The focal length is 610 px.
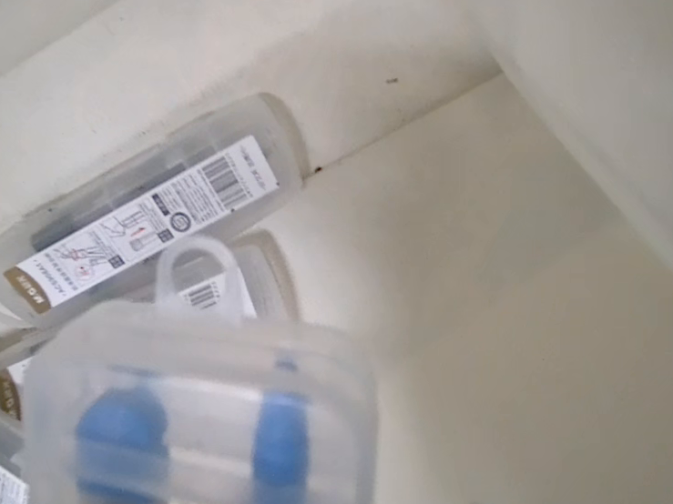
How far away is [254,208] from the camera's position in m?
0.240

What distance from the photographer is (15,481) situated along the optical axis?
0.676ft

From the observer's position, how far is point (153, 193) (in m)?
0.228

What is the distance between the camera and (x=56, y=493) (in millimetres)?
68

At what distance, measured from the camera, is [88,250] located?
0.230m
